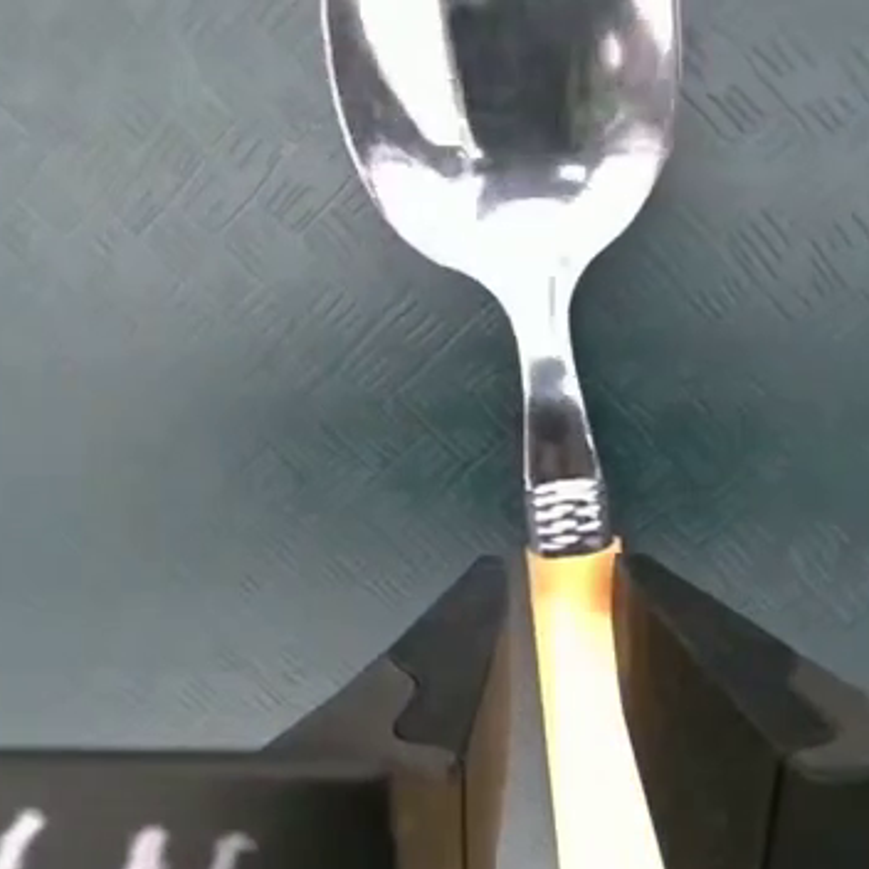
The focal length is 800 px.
* **hand lateral shift for the tray @ (58, 371):** left: 0.07 m
* **gripper line to the spoon @ (514, 149), vertical (wrist cam):** up: 0.06 m
* **the spoon @ (514, 149) z-depth:** 0.09 m
* **Tool tip up/down in camera frame to the tray @ (58, 371):** up
